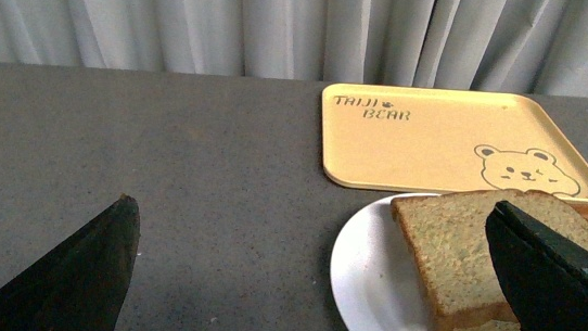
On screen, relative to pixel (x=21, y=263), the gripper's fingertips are higher.
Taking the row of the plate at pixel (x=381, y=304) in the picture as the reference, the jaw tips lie above it.
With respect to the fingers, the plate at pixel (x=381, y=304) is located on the right.
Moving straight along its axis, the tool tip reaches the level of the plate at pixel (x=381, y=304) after 148 millimeters.
